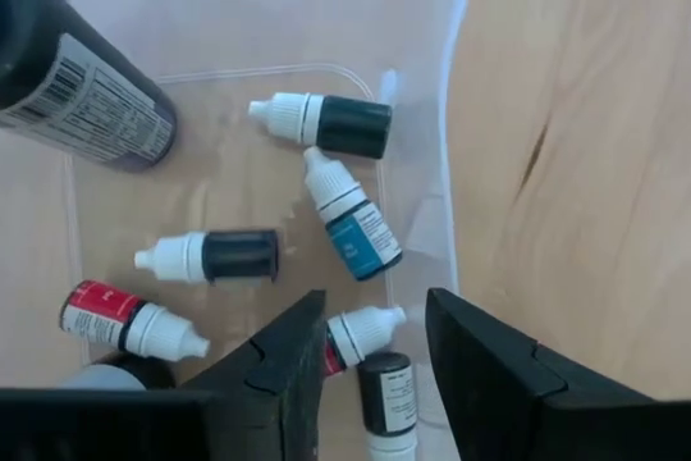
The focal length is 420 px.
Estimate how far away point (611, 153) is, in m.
0.161
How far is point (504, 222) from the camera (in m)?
0.160
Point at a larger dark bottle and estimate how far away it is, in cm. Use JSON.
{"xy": [17, 65], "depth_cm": 8.0}
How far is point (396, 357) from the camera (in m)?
0.146
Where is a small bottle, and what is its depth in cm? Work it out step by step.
Position in the image: (361, 234)
Endpoints: (309, 147), (382, 271)
Size in pixels = sqrt((382 - 309)^2 + (271 - 147)^2) = 144 px
Actual size ≈ 5.2 cm
Depth = focal length * actual size / size in pixels = 420 * 5.2 / 144 = 15.2 cm
